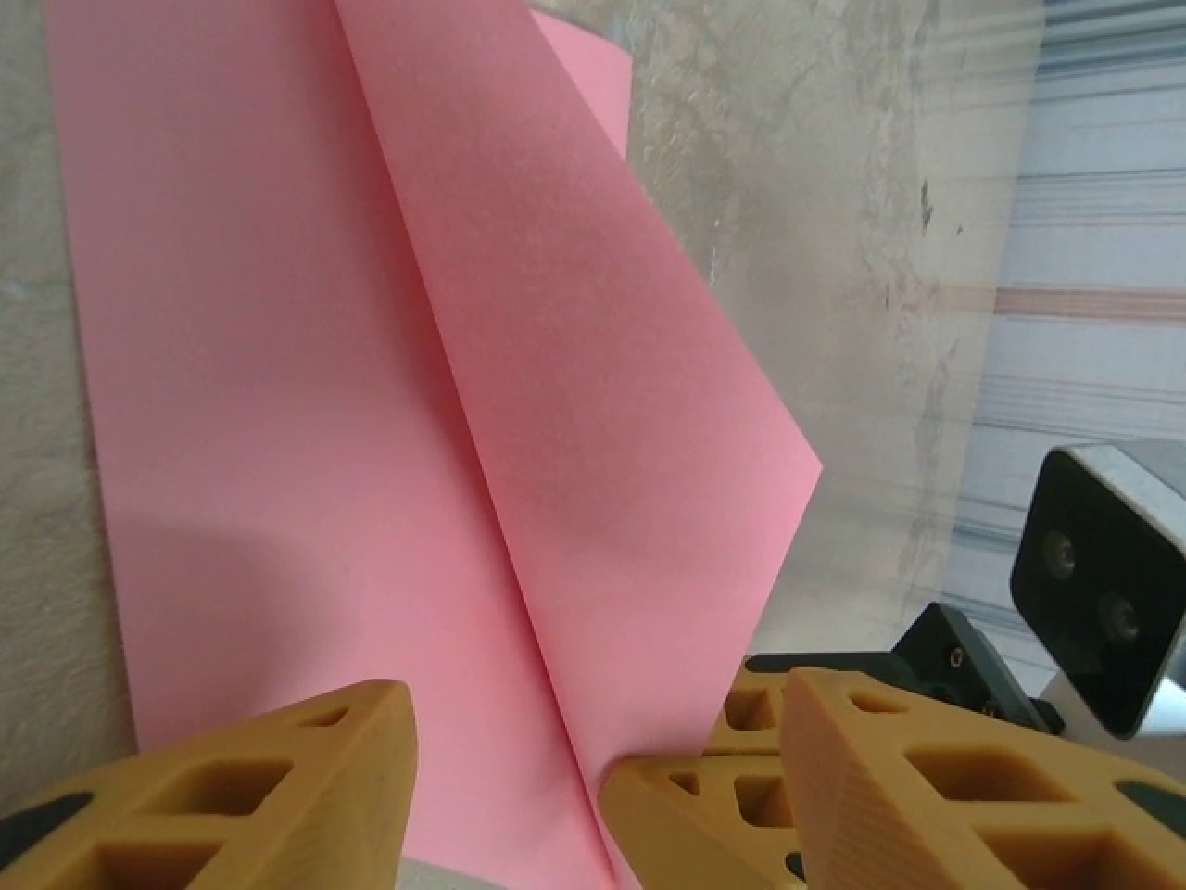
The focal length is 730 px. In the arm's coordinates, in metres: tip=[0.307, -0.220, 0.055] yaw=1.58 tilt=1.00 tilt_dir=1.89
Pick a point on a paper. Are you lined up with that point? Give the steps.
Paper: at (371, 371)
Going straight down, the gripper lands at: (385, 626)
Error right in the picture ≈ -0.002 m
Error up in the picture ≈ 0.041 m
Picture right, in the arm's axes = (cos(yaw), sin(yaw)) = (cos(1.58), sin(1.58)) = (-0.009, 1.000)
Picture up, in the arm's axes = (-sin(yaw), cos(yaw)) = (-1.000, -0.009)
Move = error right × picture right + error up × picture up = -0.002 × (-0.009, 1.000) + 0.041 × (-1.000, -0.009) = (-0.041, -0.002) m
New position = tip + move = (0.307, -0.220) + (-0.041, -0.002) = (0.266, -0.222) m
Distance to move = √((-0.041)² + (-0.002)²) = 0.041 m
Lined up (within 0.02 m)? 0.041 ≥ 0.02, so no
